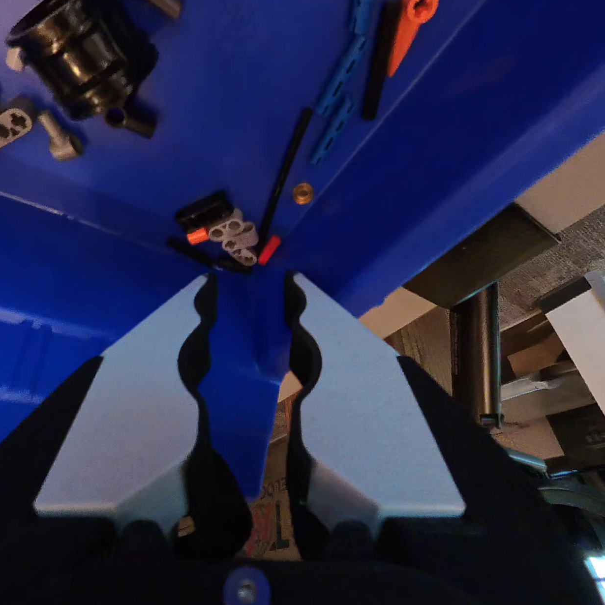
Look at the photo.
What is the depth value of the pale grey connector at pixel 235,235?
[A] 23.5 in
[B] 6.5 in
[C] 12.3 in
[B] 6.5 in
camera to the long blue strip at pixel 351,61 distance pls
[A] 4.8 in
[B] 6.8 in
[A] 4.8 in
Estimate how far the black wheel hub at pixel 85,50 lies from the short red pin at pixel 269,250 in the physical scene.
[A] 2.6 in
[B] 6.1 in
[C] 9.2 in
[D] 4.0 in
[D] 4.0 in
